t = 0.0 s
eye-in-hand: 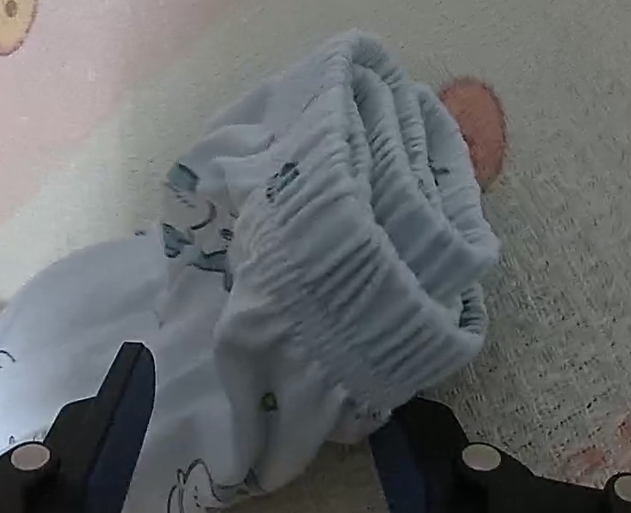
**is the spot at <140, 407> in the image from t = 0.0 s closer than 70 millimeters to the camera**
Nope

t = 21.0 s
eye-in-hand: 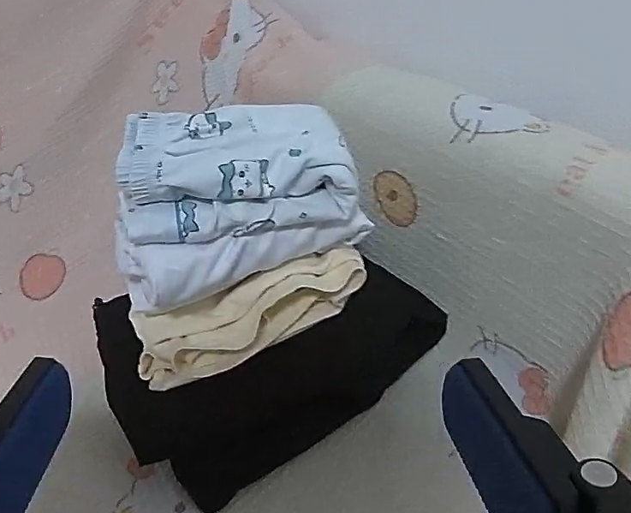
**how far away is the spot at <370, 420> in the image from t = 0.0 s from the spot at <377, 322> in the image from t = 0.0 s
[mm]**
~24 millimeters

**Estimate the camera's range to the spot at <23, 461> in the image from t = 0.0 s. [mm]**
~77 millimeters

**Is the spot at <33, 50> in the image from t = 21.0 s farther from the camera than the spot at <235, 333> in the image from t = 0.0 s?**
Yep

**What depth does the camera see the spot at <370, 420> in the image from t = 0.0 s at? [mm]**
~106 millimeters

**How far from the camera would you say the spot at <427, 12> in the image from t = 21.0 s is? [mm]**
~559 millimeters

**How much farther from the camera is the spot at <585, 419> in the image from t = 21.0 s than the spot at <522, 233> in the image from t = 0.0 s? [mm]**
210 millimeters

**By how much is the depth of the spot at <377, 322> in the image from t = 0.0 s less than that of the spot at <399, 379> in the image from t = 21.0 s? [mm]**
379 millimeters

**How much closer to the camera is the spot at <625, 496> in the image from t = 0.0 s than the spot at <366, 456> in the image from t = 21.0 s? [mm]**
354 millimeters

